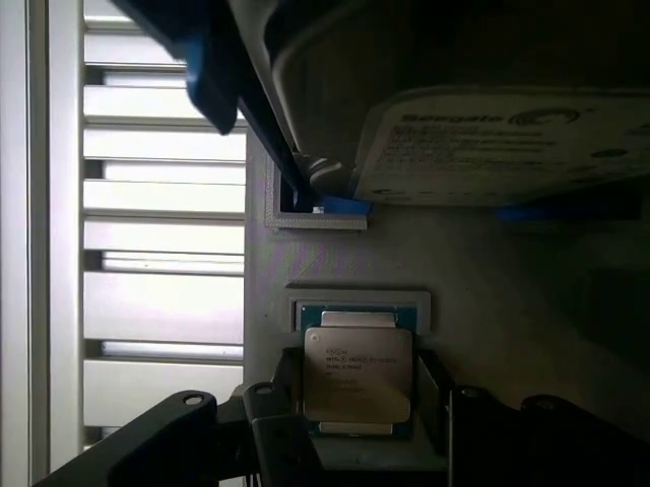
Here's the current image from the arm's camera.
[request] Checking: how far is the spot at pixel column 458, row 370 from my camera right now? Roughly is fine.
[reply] Depth: 166 millimetres.
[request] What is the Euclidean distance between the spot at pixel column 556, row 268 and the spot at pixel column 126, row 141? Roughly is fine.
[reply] They're about 189 millimetres apart.
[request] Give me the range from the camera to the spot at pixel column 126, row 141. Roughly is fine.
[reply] I'd estimate 172 millimetres.
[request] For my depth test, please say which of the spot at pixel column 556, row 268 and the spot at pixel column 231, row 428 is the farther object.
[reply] The spot at pixel column 556, row 268 is more distant.
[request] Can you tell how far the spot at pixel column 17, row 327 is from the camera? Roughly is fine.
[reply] 174 millimetres.
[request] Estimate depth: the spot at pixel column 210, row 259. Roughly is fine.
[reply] Around 173 millimetres.
